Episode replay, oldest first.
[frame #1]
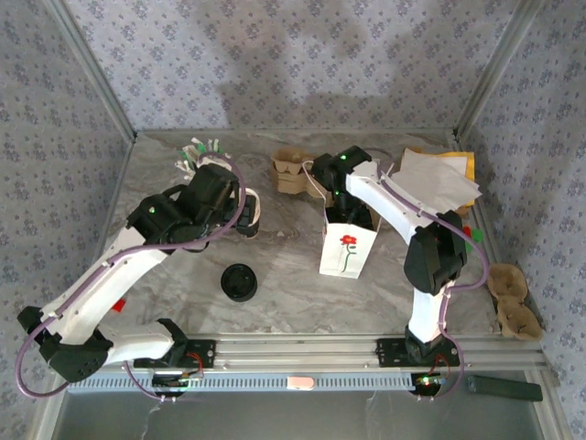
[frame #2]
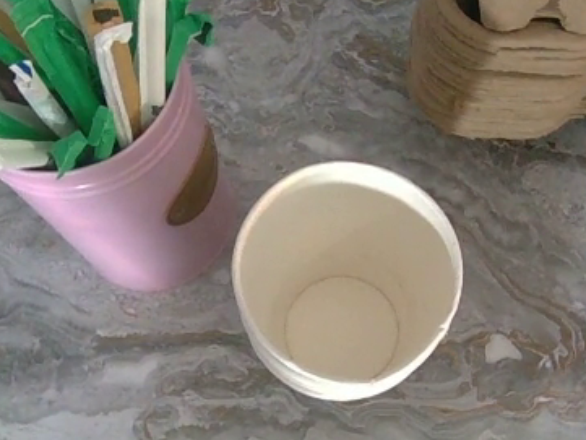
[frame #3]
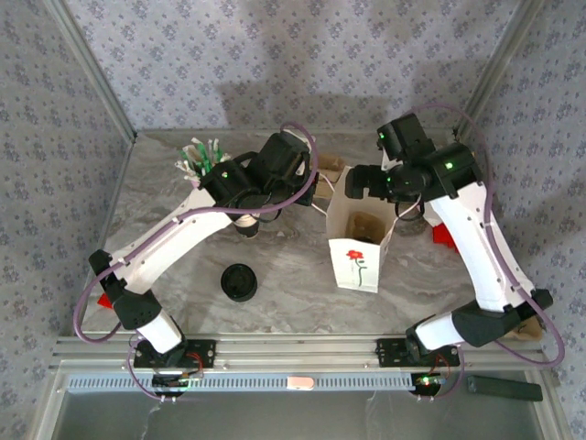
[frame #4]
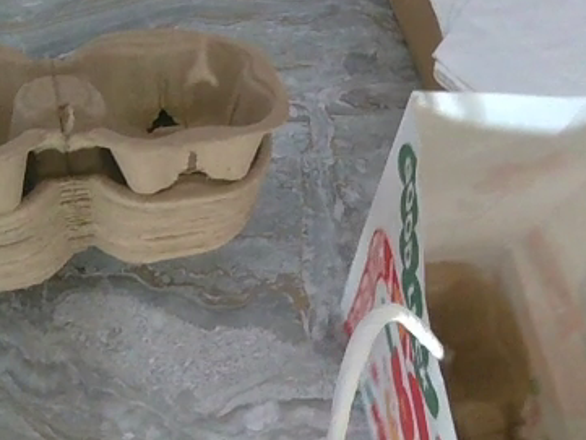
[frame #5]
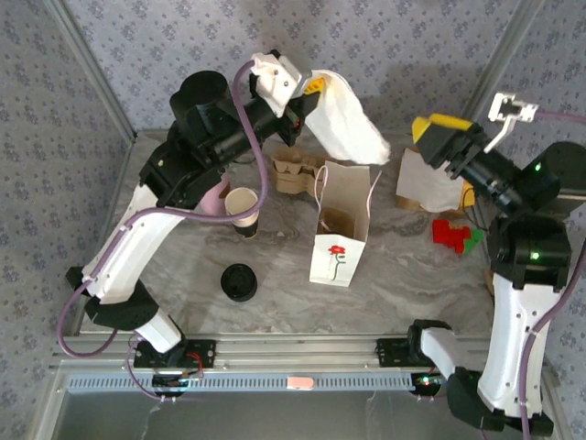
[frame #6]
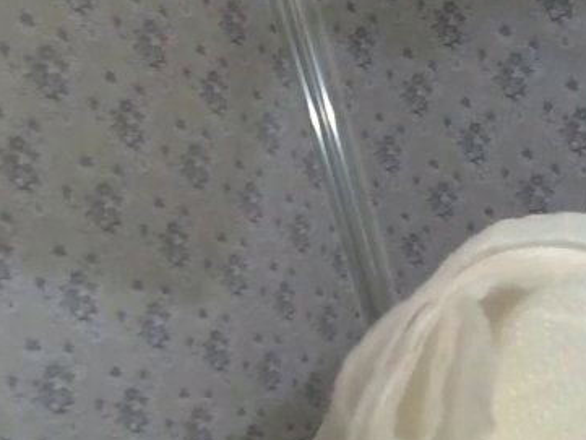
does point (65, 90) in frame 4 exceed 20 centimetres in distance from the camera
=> Yes.
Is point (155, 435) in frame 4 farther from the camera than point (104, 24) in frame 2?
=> Yes.
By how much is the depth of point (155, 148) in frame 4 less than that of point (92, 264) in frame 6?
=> 32.7 centimetres.
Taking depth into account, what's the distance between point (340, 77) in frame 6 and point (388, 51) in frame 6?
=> 7.9 centimetres.
